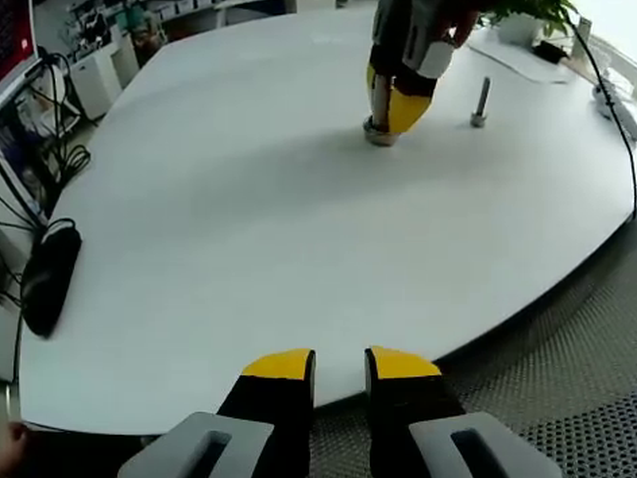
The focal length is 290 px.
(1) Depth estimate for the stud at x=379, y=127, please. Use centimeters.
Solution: About 24.6 cm from the camera.
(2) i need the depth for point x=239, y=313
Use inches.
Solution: Close to 6.6 in.
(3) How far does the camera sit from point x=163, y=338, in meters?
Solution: Point x=163, y=338 sits about 0.160 m away.
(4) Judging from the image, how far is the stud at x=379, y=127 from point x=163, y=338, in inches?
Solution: Around 9.7 in.
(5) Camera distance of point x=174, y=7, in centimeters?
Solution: Maybe 338.2 cm.
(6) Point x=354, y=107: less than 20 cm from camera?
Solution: No
